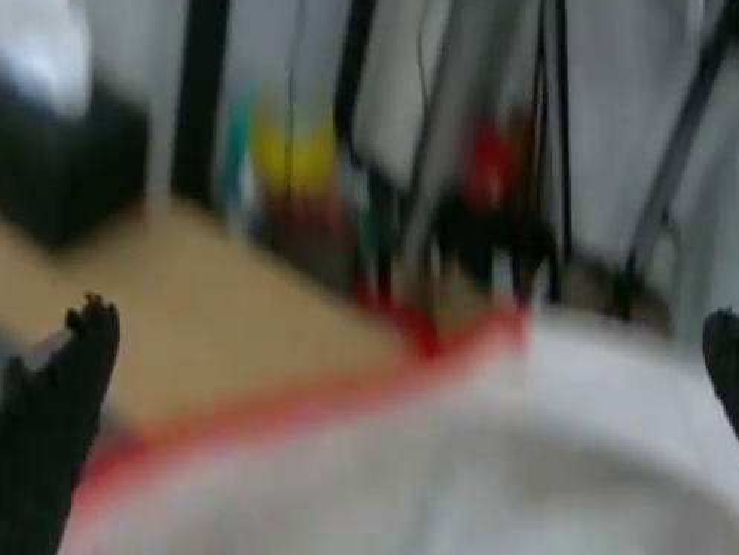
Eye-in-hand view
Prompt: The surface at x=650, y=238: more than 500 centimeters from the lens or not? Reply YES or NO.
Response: NO

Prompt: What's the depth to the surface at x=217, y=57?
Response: The surface at x=217, y=57 is at a depth of 88 centimeters.

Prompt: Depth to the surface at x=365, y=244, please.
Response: Along the camera's viewing axis, the surface at x=365, y=244 is 111 centimeters out.

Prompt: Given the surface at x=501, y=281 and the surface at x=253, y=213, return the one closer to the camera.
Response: Comparing the surface at x=501, y=281 and the surface at x=253, y=213, the smaller distance from the camera belongs to the surface at x=253, y=213.

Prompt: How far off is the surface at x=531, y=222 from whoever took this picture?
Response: The surface at x=531, y=222 sits 255 centimeters from the camera.

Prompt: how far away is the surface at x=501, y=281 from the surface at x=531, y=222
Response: The distance from the surface at x=531, y=222 to the surface at x=501, y=281 is 46 centimeters.

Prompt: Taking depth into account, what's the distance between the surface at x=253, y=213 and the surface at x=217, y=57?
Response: Taking depth into account, the surface at x=253, y=213 and the surface at x=217, y=57 are 18 centimeters apart.

